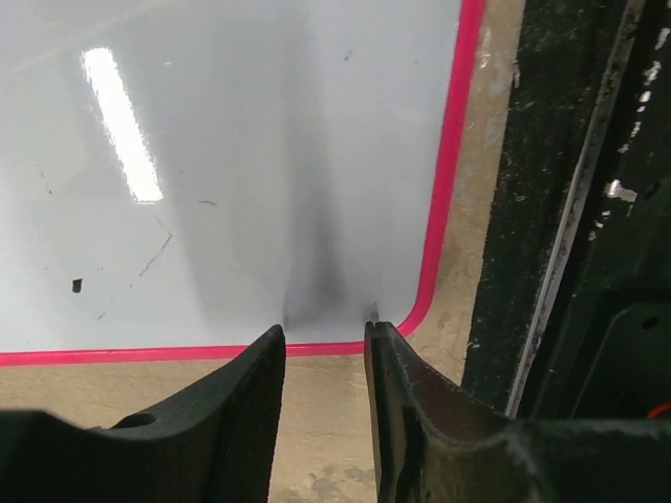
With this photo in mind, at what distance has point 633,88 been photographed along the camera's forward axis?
0.119 meters

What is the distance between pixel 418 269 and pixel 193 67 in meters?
0.086

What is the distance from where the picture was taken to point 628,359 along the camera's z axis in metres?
0.168

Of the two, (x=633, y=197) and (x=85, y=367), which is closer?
(x=633, y=197)

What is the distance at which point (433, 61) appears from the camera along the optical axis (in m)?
0.108

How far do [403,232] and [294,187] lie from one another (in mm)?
36

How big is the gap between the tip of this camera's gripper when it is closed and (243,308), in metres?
0.031

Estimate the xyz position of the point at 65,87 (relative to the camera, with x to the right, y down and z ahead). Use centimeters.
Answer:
(-6.4, -3.9, 10.9)

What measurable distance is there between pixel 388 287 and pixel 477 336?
0.068m

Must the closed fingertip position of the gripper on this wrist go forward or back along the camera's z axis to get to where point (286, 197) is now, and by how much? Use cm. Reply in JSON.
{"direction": "back", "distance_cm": 2.0}

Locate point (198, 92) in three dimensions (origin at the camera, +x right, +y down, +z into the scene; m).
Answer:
(-0.033, -0.038, 0.111)

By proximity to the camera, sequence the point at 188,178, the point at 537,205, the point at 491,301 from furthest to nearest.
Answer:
1. the point at 491,301
2. the point at 537,205
3. the point at 188,178

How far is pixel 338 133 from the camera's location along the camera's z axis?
11.8cm

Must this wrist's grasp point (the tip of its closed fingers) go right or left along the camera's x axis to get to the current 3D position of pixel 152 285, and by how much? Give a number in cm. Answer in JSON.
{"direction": "left", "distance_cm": 5.7}

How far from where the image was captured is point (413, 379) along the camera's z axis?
0.094 metres

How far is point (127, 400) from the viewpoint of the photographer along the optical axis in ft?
0.586

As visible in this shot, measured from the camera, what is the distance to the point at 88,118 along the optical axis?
0.373 feet

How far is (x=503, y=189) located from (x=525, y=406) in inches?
4.29

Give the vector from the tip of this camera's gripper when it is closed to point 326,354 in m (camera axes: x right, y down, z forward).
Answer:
(-0.002, 0.012, 0.016)

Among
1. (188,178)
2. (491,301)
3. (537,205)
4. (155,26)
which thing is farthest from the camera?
(491,301)

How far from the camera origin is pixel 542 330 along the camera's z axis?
0.182m

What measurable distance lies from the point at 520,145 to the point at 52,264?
5.90 inches

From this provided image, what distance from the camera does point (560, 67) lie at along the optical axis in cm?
13.0

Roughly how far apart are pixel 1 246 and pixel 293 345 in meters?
0.093

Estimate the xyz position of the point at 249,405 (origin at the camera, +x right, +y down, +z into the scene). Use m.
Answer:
(-0.018, 0.032, 0.095)

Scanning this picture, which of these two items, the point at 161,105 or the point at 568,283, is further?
the point at 568,283

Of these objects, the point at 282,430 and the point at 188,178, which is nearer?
the point at 188,178
